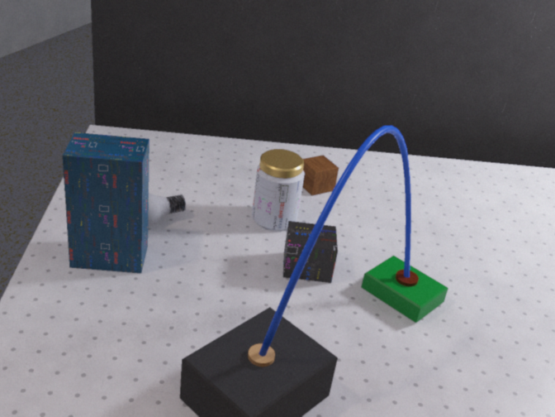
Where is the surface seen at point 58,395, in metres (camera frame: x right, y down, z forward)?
(-0.226, 0.193, 0.685)

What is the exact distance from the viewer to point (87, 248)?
84.1 centimetres

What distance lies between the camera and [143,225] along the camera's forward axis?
33.01 inches

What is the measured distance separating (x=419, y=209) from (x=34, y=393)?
648 millimetres

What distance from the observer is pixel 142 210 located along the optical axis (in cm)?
81.6

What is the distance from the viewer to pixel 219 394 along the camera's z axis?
64.1 centimetres

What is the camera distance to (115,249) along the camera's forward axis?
33.19 inches

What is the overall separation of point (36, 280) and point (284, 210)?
349mm

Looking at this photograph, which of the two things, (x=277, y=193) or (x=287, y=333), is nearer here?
(x=287, y=333)

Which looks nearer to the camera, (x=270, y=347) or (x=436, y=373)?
(x=270, y=347)

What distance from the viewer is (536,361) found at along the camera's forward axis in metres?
0.82

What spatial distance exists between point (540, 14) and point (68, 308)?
92.5 cm

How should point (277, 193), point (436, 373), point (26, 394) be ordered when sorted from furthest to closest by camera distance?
point (277, 193) > point (436, 373) > point (26, 394)

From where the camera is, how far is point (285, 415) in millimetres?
669

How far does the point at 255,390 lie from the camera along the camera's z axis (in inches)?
25.44

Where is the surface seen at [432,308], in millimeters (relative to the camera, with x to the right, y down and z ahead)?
(196, 126, 866)

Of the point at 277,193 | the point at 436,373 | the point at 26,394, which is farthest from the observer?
the point at 277,193

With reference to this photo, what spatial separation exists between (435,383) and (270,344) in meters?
0.20

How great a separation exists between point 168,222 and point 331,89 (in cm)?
45.8

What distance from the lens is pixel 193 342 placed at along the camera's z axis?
77.4 cm

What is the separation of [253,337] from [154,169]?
468mm

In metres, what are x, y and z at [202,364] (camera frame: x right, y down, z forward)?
(-0.074, 0.154, 0.665)
